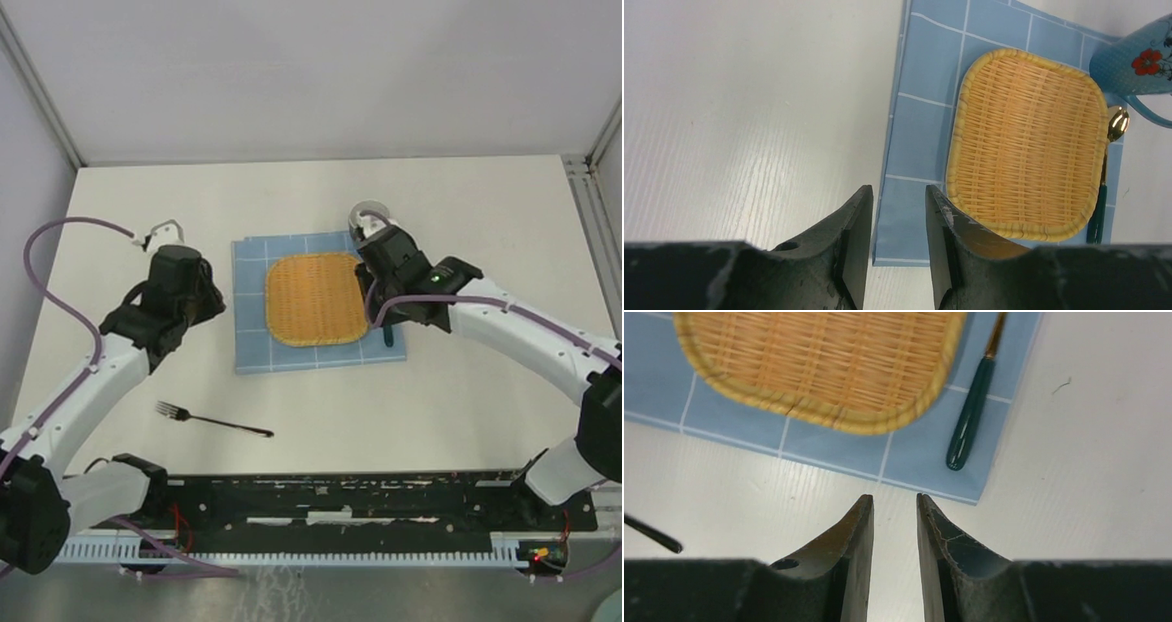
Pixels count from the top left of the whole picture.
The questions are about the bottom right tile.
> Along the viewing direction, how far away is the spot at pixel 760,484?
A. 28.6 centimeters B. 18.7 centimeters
A
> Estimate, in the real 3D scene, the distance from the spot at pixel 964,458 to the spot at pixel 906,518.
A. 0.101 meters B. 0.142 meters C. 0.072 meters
C
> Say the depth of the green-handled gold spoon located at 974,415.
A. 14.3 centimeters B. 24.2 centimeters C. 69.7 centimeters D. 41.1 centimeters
B
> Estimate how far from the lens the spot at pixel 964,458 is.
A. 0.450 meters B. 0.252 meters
B
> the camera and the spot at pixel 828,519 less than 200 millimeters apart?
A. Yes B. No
B
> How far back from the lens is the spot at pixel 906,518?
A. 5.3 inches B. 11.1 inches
B
